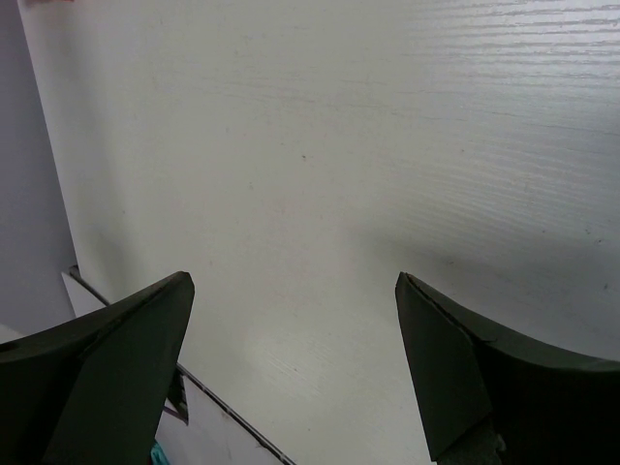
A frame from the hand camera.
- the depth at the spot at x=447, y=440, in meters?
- around 0.096 m
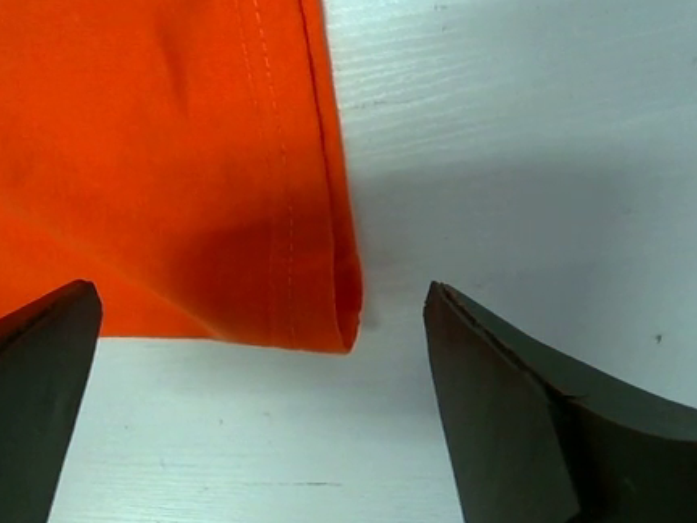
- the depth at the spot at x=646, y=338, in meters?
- around 0.183 m
